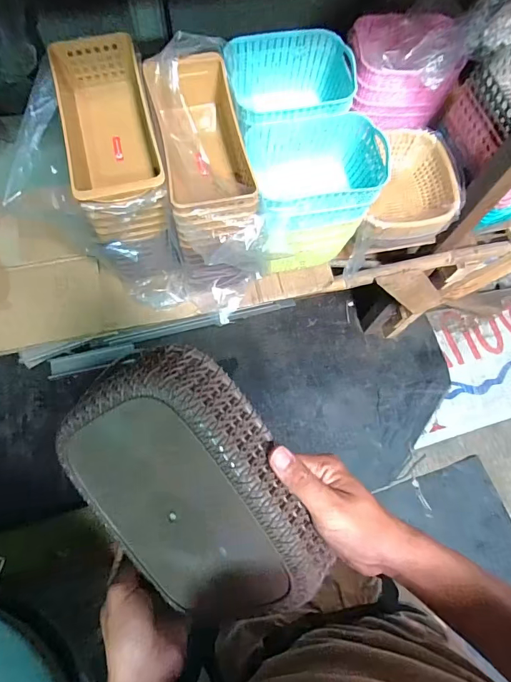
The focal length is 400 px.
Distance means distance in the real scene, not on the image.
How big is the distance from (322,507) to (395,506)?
118.8cm

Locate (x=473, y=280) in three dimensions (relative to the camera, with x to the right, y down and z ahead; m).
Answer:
(0.586, -0.162, 1.089)

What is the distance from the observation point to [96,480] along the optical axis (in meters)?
0.37

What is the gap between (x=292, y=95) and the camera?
84.2cm

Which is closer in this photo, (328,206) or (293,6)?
(328,206)

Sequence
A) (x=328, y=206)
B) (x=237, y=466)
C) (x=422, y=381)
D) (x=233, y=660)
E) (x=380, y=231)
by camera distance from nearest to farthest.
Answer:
1. (x=237, y=466)
2. (x=233, y=660)
3. (x=328, y=206)
4. (x=380, y=231)
5. (x=422, y=381)

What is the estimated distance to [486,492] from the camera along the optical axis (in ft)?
4.34

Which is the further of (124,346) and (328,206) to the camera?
(124,346)

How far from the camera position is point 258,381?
144.8cm

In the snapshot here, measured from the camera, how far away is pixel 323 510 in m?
0.31

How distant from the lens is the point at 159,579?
0.38 metres

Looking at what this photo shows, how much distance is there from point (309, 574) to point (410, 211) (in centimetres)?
83.3

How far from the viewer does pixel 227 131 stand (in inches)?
27.73

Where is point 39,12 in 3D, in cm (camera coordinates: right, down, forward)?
(-48.5, -73.4, 90.7)

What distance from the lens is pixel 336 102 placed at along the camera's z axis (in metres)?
0.73

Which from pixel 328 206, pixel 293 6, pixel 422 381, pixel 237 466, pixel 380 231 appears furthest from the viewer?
pixel 422 381

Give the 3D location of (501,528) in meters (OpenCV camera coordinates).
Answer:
(0.785, 0.598, 1.293)

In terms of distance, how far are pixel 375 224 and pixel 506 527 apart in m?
1.12

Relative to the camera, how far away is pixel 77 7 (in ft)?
3.03

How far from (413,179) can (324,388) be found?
0.76 m

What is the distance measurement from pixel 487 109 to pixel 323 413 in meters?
0.97

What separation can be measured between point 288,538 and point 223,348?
4.037 feet

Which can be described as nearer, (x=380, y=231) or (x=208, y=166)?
(x=208, y=166)
